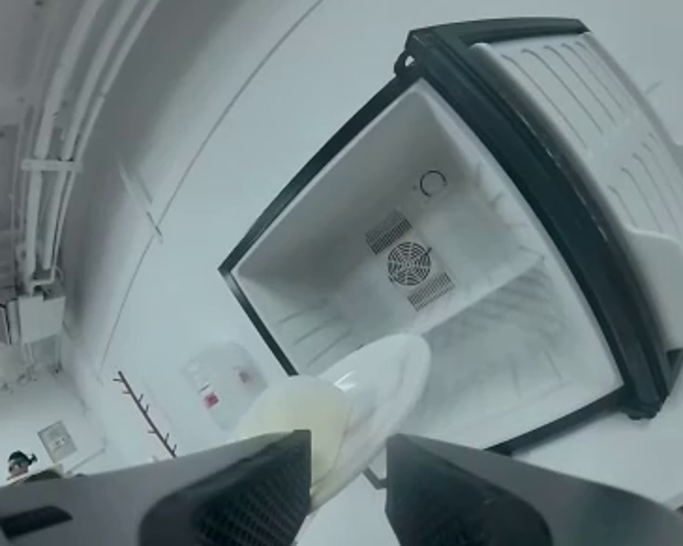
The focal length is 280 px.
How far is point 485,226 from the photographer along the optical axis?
0.448 m

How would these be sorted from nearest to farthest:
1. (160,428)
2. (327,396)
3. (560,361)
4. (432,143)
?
(327,396), (560,361), (432,143), (160,428)

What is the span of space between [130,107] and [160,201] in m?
0.835

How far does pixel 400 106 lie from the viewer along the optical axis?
29.1 centimetres

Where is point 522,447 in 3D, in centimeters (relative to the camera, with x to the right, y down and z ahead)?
(23.6, 22.5, 28.8)

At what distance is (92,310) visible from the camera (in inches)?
92.19

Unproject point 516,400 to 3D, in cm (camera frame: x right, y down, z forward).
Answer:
(24.5, 17.6, 33.1)

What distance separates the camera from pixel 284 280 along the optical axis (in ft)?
1.658

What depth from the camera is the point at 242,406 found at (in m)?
1.277

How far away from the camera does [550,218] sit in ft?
0.731

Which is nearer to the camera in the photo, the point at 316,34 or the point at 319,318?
the point at 319,318

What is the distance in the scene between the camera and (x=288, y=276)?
1.700 feet

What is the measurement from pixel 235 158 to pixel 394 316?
109.9cm

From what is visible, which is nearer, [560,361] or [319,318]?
[560,361]

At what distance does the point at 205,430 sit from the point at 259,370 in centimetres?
89.2

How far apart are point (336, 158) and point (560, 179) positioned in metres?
0.236

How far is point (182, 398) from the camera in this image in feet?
5.818

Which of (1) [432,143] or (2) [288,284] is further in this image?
(2) [288,284]

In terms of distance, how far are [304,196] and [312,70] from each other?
97.2cm

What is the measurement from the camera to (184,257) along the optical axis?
149.4cm

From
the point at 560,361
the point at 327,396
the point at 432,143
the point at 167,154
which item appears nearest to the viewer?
the point at 327,396

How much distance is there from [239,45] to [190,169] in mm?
672

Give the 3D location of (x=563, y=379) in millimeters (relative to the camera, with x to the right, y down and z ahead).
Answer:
(291, 136, 295)
